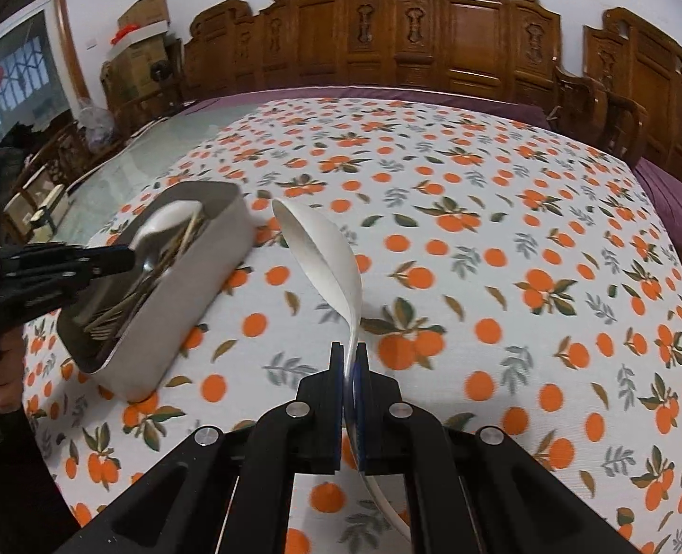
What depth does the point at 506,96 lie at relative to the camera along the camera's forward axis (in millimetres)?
827

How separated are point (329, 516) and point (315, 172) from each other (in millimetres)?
347

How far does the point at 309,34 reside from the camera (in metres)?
1.01

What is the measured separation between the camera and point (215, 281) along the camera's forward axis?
0.23m

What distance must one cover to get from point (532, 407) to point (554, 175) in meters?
0.33

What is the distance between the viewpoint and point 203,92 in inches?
56.46

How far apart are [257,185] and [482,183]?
10.74 inches

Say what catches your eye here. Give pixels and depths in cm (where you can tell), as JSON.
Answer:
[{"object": "ladle", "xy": [319, 255], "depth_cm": 14.2}, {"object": "orange-print tablecloth", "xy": [516, 293], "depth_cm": 19.9}, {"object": "carved wooden chairs", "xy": [468, 42]}]

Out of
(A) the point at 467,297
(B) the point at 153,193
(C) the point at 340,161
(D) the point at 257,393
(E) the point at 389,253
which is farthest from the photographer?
(B) the point at 153,193

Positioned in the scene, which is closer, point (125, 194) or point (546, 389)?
point (546, 389)

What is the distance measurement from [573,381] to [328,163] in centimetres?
35.3

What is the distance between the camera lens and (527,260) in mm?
218

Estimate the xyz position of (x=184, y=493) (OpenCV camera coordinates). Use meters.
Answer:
(-0.034, 0.046, 0.043)

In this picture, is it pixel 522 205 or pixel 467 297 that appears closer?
pixel 467 297

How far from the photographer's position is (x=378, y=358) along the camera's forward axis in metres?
0.18

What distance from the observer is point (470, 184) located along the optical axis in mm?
298

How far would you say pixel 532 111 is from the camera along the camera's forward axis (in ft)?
2.47

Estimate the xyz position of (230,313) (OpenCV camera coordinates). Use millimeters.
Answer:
(-89, 29, 221)
